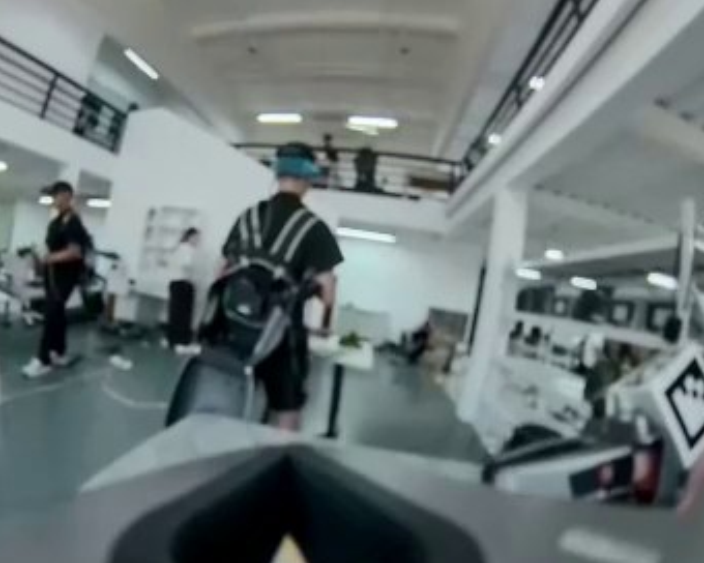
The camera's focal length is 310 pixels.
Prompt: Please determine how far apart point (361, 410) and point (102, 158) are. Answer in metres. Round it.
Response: 5.1 m

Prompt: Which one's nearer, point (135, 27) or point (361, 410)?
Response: Point (361, 410)

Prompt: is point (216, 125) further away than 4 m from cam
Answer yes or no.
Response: Yes

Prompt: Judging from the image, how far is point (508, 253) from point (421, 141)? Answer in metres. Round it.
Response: 6.8 m

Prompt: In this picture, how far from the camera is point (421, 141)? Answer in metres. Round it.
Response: 8.6 m

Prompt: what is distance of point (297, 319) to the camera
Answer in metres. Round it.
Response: 1.2 m

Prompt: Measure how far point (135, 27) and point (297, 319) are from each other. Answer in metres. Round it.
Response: 6.1 m

